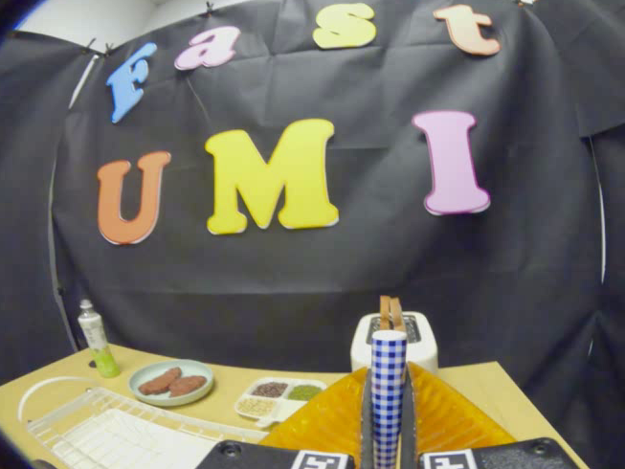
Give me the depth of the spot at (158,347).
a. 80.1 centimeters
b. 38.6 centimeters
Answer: a
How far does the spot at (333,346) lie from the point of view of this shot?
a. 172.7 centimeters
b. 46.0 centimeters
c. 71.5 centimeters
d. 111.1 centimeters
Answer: c
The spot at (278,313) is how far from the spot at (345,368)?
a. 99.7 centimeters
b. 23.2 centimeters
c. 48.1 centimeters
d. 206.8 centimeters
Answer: b
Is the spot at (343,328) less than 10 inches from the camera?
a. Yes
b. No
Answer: b
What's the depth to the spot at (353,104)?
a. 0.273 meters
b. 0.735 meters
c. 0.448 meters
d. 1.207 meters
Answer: b
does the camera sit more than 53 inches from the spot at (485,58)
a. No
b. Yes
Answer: a
